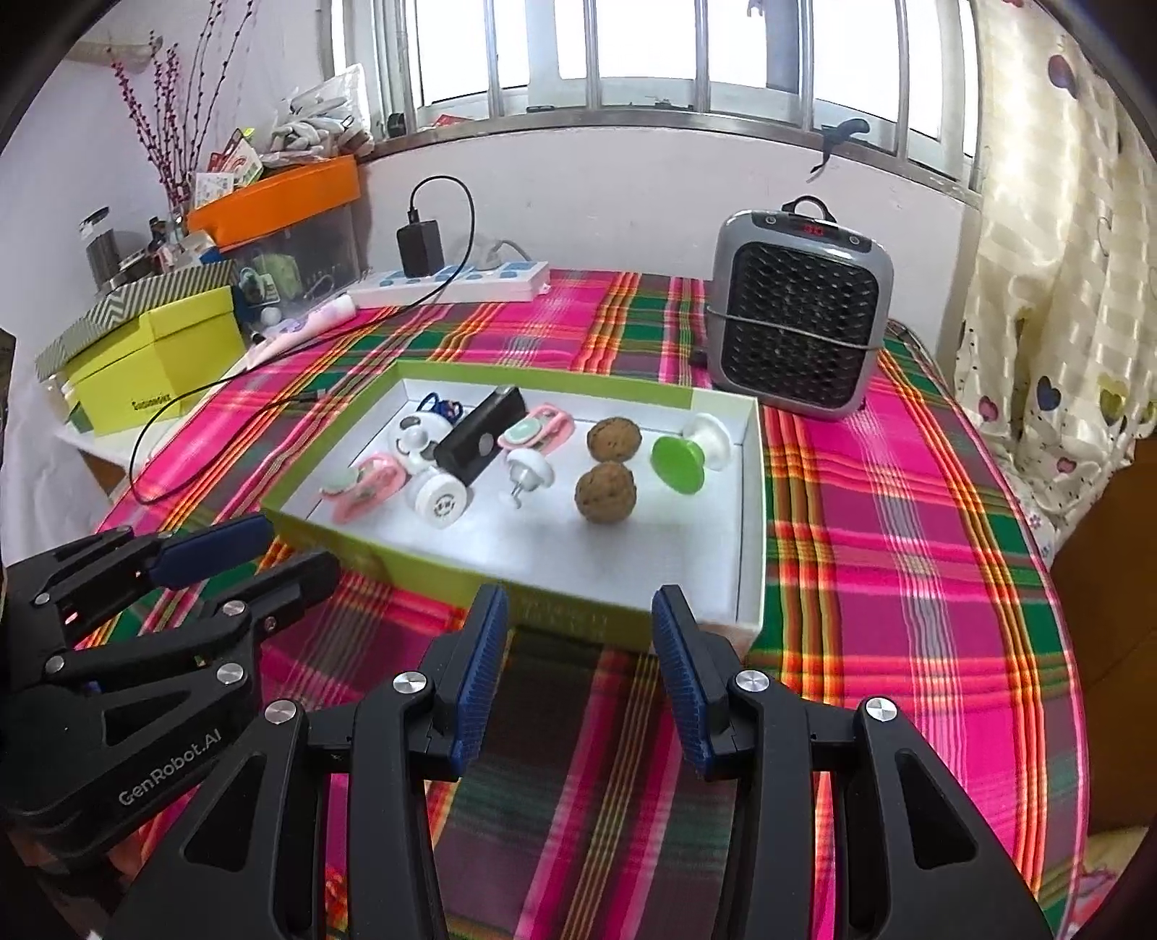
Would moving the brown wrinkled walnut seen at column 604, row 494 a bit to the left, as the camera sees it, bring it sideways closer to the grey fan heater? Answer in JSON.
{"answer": "no"}
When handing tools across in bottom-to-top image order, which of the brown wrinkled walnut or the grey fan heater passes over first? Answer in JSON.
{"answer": "the brown wrinkled walnut"}
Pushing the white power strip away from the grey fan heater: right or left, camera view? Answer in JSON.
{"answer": "left"}
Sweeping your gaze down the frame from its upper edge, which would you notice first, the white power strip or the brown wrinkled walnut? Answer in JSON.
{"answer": "the white power strip"}
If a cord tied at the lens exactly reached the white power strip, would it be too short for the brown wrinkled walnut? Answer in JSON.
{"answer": "no"}
